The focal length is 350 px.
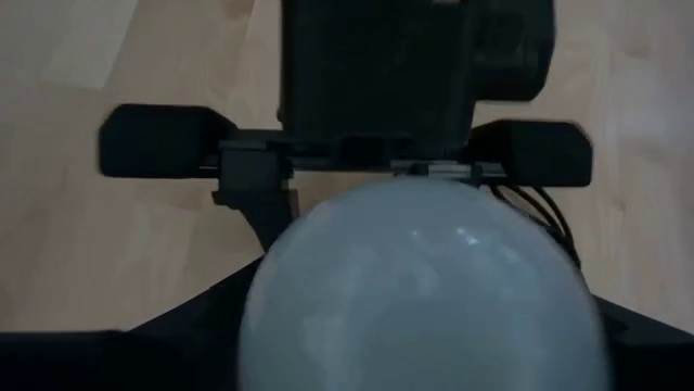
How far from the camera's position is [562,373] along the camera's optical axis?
0.188ft

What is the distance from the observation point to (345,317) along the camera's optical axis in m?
0.060

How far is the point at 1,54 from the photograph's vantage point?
0.808ft

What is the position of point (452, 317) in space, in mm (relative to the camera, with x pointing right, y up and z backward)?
(17, -20, -58)

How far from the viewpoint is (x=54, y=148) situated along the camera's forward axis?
23.2 centimetres

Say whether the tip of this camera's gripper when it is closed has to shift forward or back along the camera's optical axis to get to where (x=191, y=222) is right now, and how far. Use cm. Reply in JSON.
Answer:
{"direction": "forward", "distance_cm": 11.8}

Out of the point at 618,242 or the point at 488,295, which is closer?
the point at 488,295

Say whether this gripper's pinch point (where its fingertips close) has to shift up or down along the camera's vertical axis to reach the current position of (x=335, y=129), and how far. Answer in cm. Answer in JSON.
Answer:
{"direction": "up", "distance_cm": 3.3}

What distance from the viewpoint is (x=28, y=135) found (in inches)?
9.15

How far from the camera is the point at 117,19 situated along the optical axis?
263 mm

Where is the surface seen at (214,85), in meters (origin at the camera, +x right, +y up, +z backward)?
(-0.099, 0.082, -0.256)

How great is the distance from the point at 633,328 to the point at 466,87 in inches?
2.14

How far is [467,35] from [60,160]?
267 millimetres

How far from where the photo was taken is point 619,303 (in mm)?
240

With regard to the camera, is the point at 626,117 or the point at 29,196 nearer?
the point at 29,196

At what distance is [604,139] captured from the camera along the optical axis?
10.87 inches

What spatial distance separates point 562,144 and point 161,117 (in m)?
0.141

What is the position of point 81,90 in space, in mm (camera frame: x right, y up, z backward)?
(-188, 75, -245)

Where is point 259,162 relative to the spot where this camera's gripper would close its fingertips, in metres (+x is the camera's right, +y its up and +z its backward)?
(-0.041, 0.031, -0.012)

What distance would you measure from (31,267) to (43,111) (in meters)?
0.106

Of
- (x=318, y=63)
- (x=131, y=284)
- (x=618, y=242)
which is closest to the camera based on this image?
(x=318, y=63)

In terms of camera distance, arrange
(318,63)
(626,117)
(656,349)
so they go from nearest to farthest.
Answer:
1. (656,349)
2. (318,63)
3. (626,117)

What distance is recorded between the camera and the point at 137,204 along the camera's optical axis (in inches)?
8.93

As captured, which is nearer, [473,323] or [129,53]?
[473,323]

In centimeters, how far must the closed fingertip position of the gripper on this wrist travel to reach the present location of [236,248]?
14.4

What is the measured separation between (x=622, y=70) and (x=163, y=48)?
0.374 m

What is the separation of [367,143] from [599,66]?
31.5 centimetres
